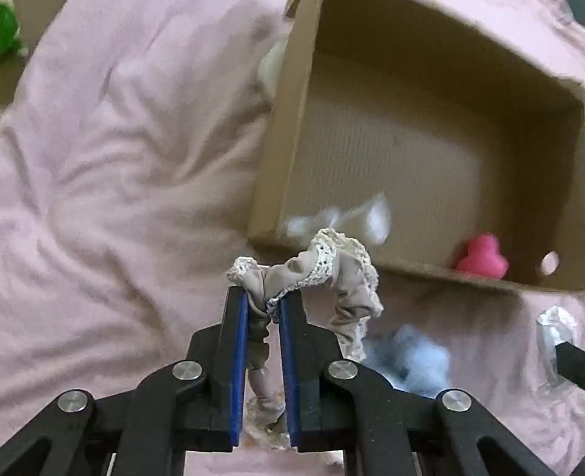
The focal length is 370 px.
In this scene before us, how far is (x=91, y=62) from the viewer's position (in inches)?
10.55

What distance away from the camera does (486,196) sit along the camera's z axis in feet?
1.096

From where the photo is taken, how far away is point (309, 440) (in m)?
0.069

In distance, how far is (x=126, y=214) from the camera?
0.238 m

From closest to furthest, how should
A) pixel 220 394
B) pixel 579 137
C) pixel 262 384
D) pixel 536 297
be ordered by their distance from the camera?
pixel 220 394 → pixel 262 384 → pixel 579 137 → pixel 536 297

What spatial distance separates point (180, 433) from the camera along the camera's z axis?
6.7cm

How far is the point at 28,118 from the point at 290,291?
274 millimetres

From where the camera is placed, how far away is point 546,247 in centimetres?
30.2

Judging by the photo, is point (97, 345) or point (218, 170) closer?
point (97, 345)

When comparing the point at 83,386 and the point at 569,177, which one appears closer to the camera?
the point at 83,386

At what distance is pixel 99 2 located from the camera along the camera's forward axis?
0.275 m

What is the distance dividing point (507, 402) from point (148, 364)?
0.283 metres

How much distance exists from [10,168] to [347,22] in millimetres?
293

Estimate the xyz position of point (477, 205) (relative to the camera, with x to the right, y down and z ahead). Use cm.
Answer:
(18.0, -2.8, 32.9)

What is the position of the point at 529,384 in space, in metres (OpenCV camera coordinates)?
(0.213, 0.136, 0.268)

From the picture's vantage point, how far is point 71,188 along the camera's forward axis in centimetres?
24.6

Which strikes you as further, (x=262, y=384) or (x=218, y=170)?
(x=218, y=170)

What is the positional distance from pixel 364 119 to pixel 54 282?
10.69 inches

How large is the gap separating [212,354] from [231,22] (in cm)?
36.6

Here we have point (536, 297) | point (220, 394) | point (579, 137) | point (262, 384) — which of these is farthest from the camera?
point (536, 297)

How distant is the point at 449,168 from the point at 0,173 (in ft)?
1.282

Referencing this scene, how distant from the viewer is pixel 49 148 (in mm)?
248

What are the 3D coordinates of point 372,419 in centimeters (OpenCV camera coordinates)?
(1.6, 3.5, 6.5)
